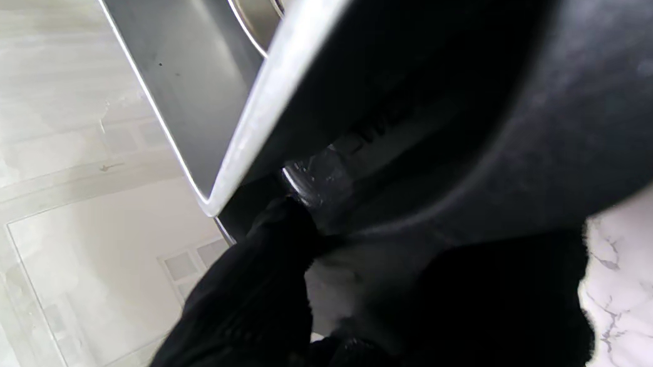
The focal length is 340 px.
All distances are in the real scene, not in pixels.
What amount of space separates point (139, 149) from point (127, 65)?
0.16 meters

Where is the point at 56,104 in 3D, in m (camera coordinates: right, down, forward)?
(-0.404, -0.118, 0.530)

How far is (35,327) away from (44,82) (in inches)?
14.17

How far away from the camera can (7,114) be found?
0.50 metres

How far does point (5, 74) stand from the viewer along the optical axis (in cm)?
52.4

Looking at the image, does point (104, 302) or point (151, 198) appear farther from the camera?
point (151, 198)

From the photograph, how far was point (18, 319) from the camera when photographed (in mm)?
411

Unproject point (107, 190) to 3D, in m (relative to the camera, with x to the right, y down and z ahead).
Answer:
(-0.318, 0.011, 0.508)

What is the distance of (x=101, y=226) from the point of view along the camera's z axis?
486 millimetres

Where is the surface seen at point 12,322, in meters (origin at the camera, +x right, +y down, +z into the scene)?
(-0.380, 0.169, 0.408)

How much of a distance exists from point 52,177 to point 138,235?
137mm

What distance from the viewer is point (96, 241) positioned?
47.4cm

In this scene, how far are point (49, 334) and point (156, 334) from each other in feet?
0.39

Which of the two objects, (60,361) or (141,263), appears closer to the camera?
(60,361)

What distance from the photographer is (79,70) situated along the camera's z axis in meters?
0.57

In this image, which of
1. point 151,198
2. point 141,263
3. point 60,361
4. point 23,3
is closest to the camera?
point 60,361

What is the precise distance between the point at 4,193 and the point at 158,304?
0.799ft

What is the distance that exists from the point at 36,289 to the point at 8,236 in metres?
0.08

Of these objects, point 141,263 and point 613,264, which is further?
point 141,263

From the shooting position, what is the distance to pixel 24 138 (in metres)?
0.49

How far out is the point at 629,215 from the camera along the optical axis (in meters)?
0.26

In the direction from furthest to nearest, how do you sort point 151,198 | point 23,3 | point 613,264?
1. point 23,3
2. point 151,198
3. point 613,264

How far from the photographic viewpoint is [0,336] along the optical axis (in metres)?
0.40
